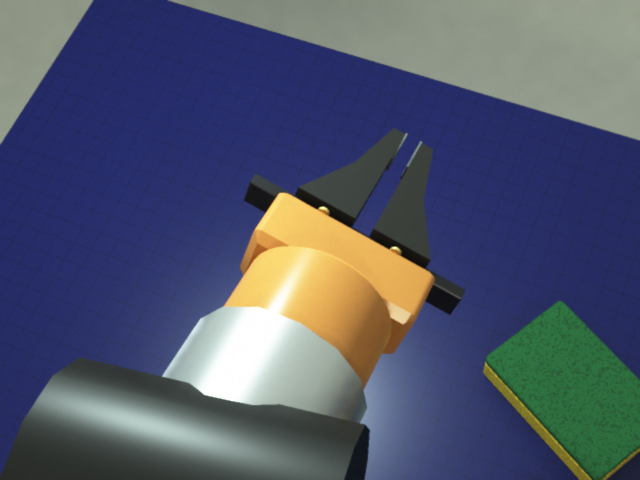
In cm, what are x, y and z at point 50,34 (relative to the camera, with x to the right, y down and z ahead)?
(-43.2, -32.9, 171.3)

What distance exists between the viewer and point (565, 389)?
644mm

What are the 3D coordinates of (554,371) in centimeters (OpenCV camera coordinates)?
(14.3, 8.0, 65.0)

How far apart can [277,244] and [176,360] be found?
0.067 m

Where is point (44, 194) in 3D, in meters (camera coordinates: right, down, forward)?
(-0.196, -0.032, 0.760)

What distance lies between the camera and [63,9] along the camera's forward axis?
173.6 centimetres

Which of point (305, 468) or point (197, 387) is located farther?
point (197, 387)

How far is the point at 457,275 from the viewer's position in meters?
0.711

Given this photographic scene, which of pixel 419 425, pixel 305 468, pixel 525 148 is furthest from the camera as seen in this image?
pixel 525 148

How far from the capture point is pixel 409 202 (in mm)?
466

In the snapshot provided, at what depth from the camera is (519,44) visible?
5.412ft

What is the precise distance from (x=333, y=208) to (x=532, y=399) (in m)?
0.254

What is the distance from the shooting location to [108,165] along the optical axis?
2.522ft

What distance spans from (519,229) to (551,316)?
0.264 feet

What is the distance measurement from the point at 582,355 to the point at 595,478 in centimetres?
7.6

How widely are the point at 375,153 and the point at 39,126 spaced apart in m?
0.389

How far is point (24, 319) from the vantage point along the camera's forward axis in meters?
0.715

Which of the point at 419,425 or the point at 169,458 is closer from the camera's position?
the point at 169,458

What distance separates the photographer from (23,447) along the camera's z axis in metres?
0.331

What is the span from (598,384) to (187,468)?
38.2 centimetres

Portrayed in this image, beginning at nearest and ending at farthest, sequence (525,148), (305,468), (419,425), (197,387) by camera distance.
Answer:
(305,468), (197,387), (419,425), (525,148)

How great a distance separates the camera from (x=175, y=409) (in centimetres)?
34.2

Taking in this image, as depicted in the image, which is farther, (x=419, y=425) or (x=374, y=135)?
(x=374, y=135)
